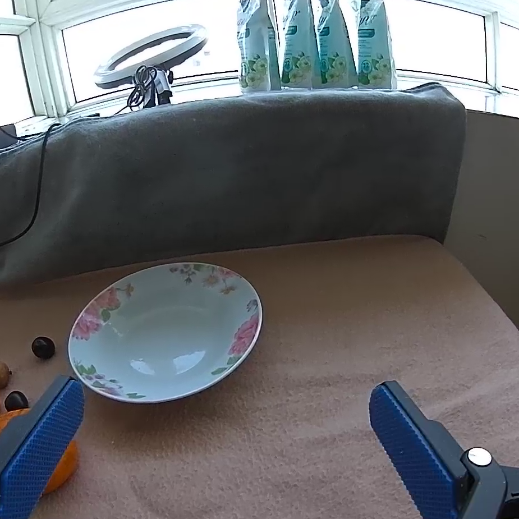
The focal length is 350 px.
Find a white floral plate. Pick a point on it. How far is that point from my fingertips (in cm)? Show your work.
Where the fingertips would meet: pixel (227, 378), depth: about 12.9 cm
White floral plate: pixel (158, 337), depth: about 32.5 cm
Ahead = object depth - fingertip depth = 32.5 - 12.9 = 19.6 cm
Right of the fingertips: about -6.4 cm
Down from the fingertips: about 1.5 cm
Total distance = sqrt(ahead^2 + right^2 + down^2) = sqrt(19.6^2 + (-6.4)^2 + 1.5^2) = 20.7 cm
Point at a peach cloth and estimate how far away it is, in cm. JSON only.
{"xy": [248, 509], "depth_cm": 18.2}
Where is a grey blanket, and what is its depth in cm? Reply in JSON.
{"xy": [261, 170], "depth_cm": 35.1}
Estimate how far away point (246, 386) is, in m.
0.268
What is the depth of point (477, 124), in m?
0.309
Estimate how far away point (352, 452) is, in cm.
20.3
